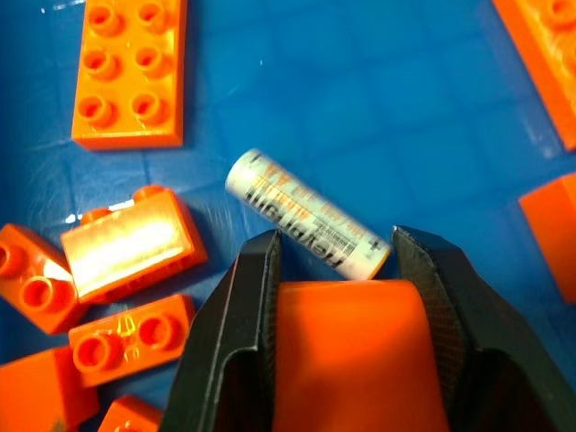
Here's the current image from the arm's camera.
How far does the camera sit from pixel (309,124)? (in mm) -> approx. 112 mm
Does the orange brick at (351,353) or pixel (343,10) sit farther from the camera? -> pixel (343,10)
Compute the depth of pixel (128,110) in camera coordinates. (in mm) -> approx. 103 mm
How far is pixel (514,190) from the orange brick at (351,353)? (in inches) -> approx. 2.8 in
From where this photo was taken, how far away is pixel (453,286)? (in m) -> approx. 0.073 m
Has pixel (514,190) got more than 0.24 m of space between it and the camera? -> no
